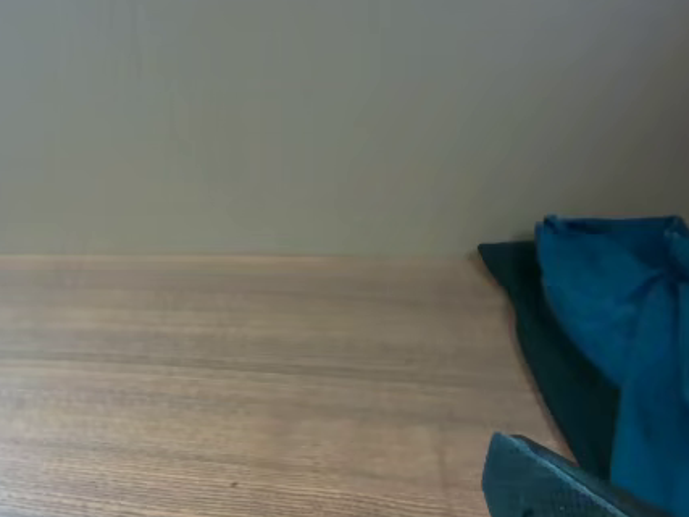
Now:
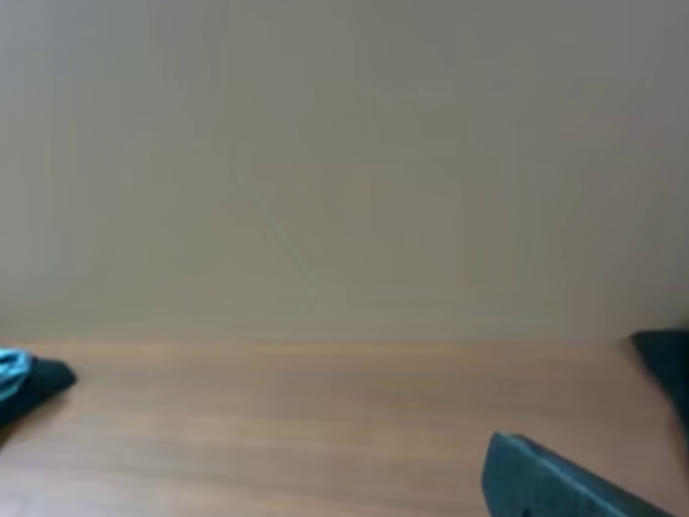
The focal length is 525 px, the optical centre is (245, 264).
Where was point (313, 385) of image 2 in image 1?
[188, 285]
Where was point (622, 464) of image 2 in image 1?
[462, 337]
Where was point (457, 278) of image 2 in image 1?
[332, 187]
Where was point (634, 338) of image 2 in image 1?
[479, 250]
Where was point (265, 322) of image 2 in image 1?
[144, 231]
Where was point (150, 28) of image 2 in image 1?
out of view
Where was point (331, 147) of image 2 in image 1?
[221, 40]
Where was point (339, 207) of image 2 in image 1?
[225, 106]
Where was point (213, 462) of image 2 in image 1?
[77, 346]
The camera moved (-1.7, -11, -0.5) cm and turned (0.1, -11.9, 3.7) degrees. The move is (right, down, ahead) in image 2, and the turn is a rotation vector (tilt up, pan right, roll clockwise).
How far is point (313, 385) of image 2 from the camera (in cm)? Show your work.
Same point in image 1: (188, 285)
Lens distortion: small
Corrected for the turn = (188, 285) rotated by (-0.1, 11.9, -3.7) degrees = (299, 286)
Parallax in y = 286 − 385 = -99 px
Pixels from centre = 286 − 264 = 22 px
Depth = (focal length × move down − pixels from centre × move ahead) / parallax = (525 × (-11) − 22 × (-0.5)) / (-99) = (-5775 − (-11)) / (-99) = -5764 / (-99) = 58.2 cm
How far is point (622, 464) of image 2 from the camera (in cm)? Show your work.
Same point in image 1: (462, 337)
Lens distortion: small
Corrected for the turn = (462, 337) rotated by (-0.1, 11.9, -3.7) degrees = (609, 327)
Parallax in y = 327 − 464 = -137 px
Pixels from centre = 327 − 264 = 63 px
Depth = (focal length × move down − pixels from centre × move ahead) / parallax = (525 × (-11) − 63 × (-0.5)) / (-137) = (-5775 − (-31.5)) / (-137) = -5743.5 / (-137) = 41.9 cm
